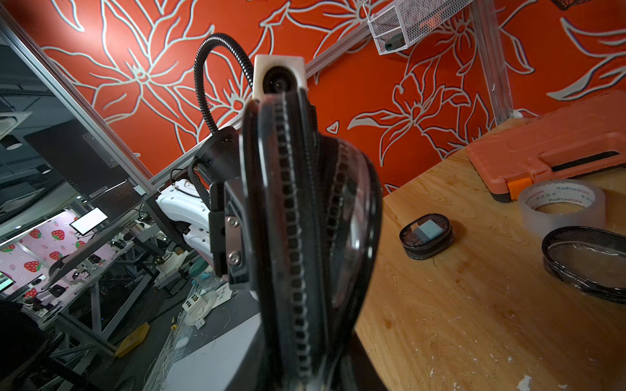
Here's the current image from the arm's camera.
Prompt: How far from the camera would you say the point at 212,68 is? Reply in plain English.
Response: The distance from the camera to the point at 212,68 is 22.9 in.

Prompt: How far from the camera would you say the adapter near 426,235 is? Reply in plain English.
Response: The distance from the camera to the adapter near 426,235 is 17.7 in.

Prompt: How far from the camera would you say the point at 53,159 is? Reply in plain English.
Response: The distance from the camera to the point at 53,159 is 24.8 in.

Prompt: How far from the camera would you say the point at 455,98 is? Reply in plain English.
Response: The distance from the camera to the point at 455,98 is 27.2 in.

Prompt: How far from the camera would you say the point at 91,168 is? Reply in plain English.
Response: The distance from the camera to the point at 91,168 is 26.9 in.

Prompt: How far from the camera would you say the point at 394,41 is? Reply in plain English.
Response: The distance from the camera to the point at 394,41 is 20.4 in.

